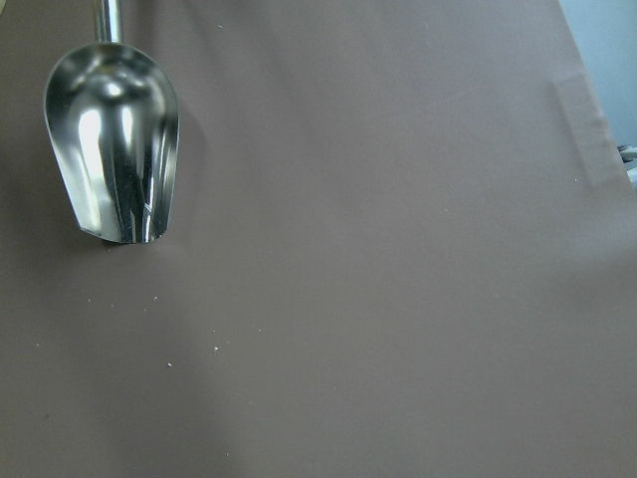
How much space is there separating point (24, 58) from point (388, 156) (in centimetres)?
30.7

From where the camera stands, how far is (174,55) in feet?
1.232

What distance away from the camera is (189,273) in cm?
37.5

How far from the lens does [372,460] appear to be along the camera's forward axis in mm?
382

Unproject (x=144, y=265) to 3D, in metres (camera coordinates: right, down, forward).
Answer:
(-0.142, 0.023, 0.374)

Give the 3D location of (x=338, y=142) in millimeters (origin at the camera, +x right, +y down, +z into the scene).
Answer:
(16, -78, 381)

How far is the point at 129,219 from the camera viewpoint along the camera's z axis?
358 millimetres

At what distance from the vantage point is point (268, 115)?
0.379m

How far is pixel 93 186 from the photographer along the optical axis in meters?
0.347

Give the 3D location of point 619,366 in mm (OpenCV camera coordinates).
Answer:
(256, 110, 391)

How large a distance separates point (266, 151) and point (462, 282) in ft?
0.643

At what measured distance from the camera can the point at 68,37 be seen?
14.65 inches

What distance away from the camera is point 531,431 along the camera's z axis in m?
0.387

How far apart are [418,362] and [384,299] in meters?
0.060

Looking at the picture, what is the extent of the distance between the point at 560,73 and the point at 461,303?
0.697 ft

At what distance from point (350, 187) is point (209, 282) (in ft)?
0.458

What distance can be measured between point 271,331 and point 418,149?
0.194 metres

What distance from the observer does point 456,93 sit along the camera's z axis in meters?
0.385
